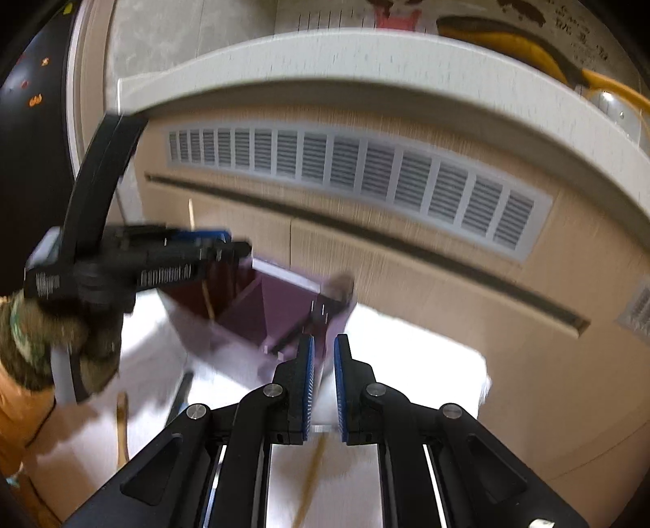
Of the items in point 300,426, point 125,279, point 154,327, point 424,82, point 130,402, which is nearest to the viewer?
point 300,426

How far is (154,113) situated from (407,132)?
470 mm

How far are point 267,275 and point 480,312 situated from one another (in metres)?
0.25

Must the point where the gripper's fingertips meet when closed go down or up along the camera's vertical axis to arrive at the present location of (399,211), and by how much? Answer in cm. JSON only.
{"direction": "up", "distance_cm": 10.4}

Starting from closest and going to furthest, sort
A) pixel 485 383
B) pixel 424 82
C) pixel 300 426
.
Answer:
1. pixel 300 426
2. pixel 424 82
3. pixel 485 383

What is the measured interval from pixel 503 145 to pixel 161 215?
0.65 m

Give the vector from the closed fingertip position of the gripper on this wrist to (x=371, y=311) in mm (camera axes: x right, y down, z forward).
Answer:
(64, 13, 202)

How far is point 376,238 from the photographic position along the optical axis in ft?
0.96

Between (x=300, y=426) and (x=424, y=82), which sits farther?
(x=424, y=82)

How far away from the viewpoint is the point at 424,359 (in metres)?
0.28

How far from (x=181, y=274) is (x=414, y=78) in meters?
0.23

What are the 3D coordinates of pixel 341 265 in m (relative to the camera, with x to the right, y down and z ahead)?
(0.024, -0.013, 0.330)

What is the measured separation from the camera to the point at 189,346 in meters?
0.24

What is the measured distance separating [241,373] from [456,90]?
311 millimetres

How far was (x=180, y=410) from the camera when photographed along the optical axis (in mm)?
199

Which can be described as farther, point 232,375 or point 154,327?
point 154,327

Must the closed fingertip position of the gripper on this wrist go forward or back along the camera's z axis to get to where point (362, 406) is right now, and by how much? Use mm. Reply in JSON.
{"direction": "back", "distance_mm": 57}

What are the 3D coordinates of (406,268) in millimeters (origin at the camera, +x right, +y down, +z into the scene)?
(98, -8, 287)

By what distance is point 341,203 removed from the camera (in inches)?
11.05

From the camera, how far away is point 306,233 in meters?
0.33

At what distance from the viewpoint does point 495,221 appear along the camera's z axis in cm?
20.5

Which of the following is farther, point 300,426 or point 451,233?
point 451,233

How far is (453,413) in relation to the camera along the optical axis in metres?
0.06

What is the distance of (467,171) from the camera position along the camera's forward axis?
0.20 metres

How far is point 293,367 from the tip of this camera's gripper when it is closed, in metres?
0.04

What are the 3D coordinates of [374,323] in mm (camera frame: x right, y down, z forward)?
(66, 63, 315)

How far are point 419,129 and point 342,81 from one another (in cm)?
9.0
